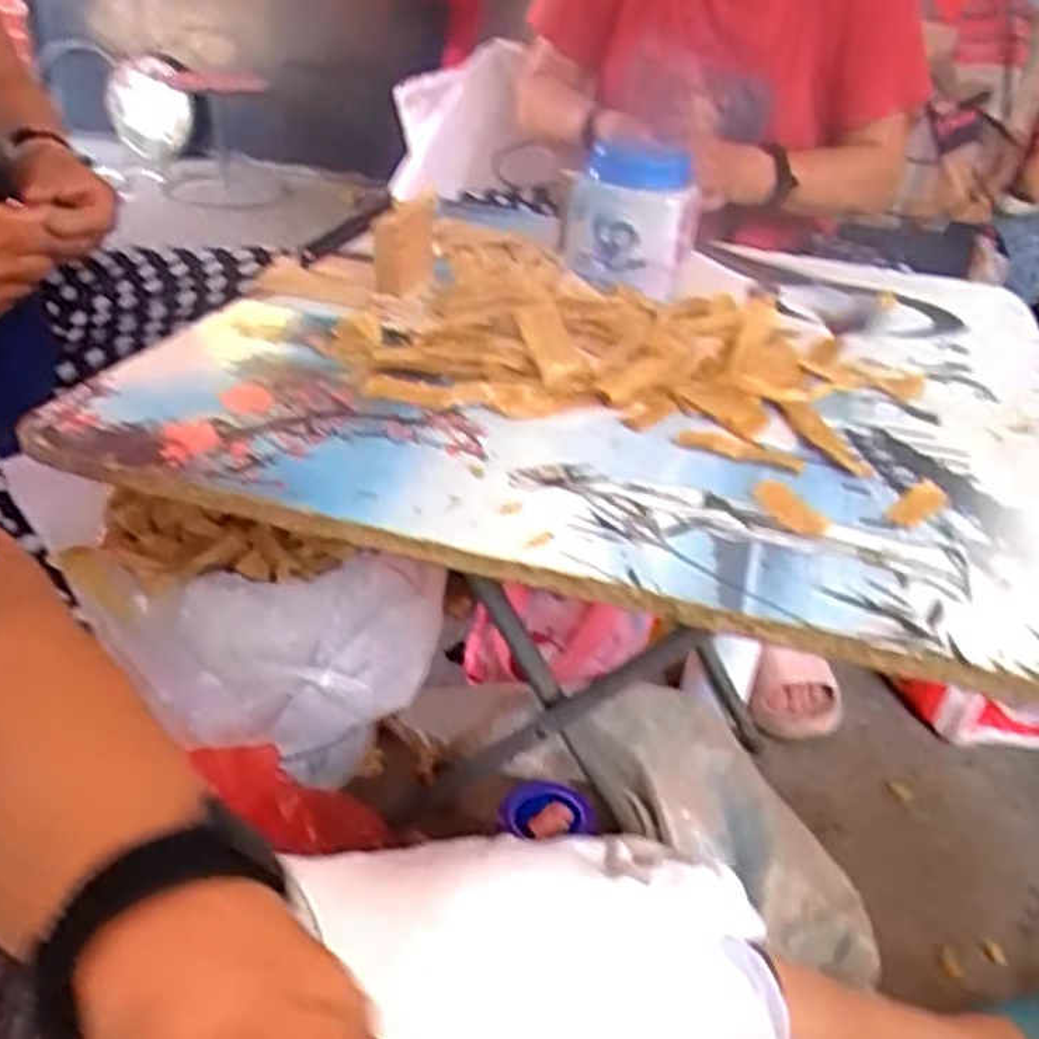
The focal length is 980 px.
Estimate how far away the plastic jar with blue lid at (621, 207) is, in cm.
76.7
